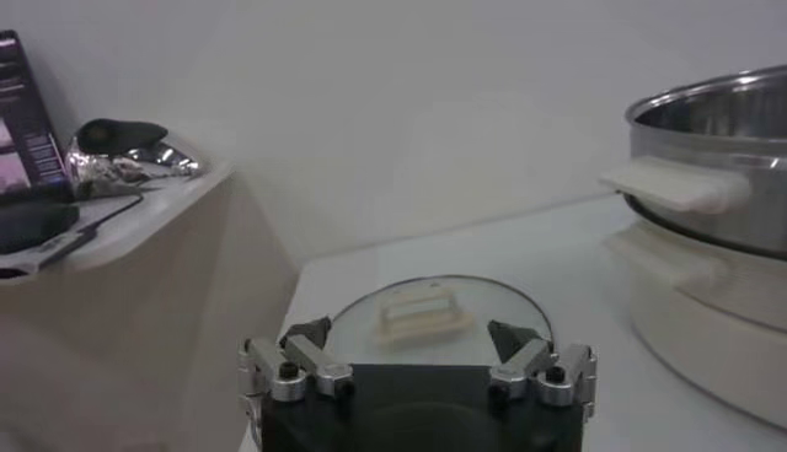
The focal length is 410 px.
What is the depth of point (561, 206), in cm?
71.9
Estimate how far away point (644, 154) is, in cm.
31.4
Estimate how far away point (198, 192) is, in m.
0.55
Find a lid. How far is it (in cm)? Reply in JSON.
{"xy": [416, 323], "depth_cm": 45.0}
